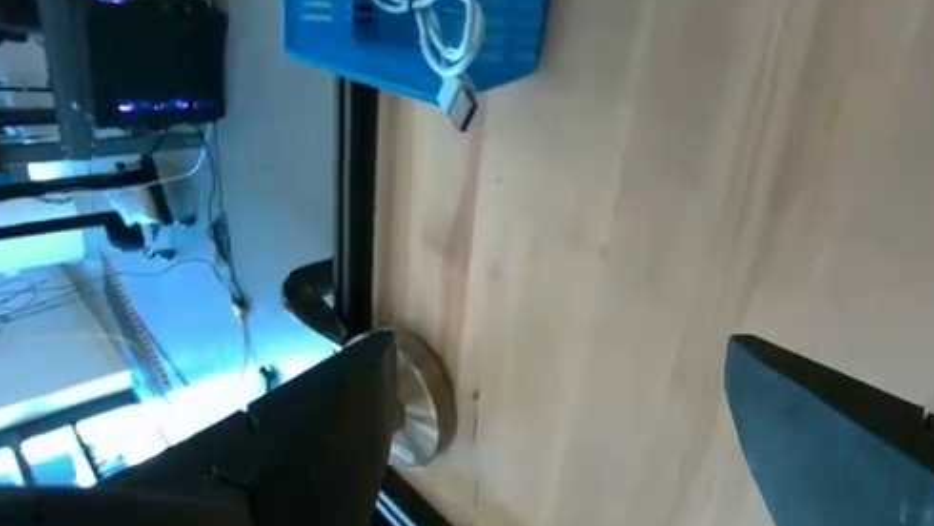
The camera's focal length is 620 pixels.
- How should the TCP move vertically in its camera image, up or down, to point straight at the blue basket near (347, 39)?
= up
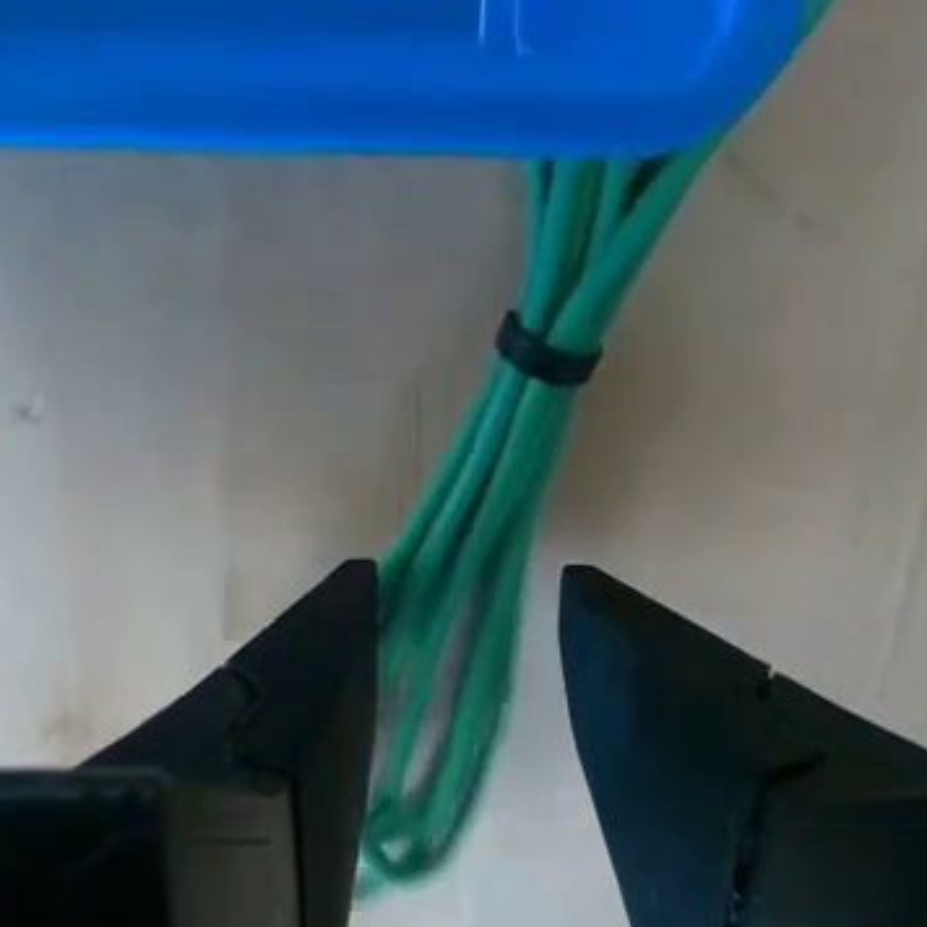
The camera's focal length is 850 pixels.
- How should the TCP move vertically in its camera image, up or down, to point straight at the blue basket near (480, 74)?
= up
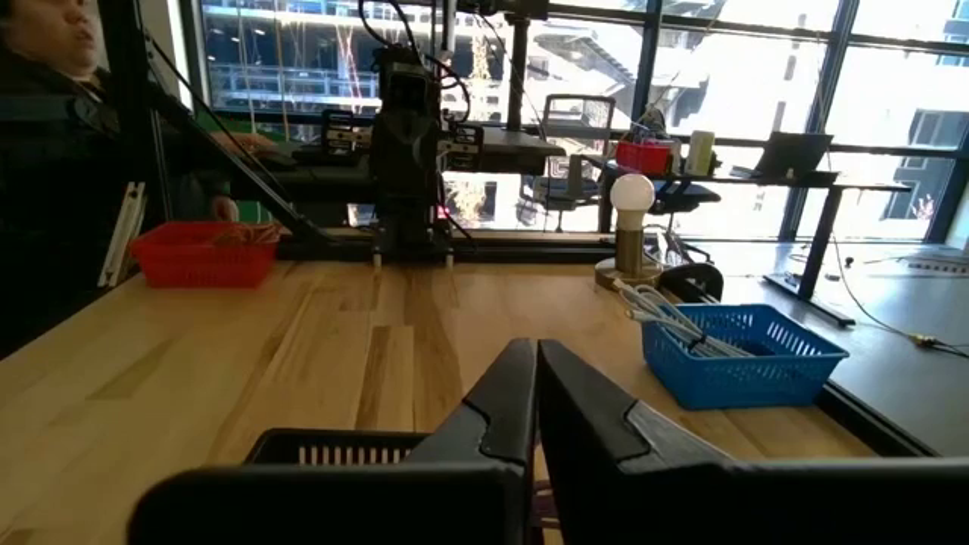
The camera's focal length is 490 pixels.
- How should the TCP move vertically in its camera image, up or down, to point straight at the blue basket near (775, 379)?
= down
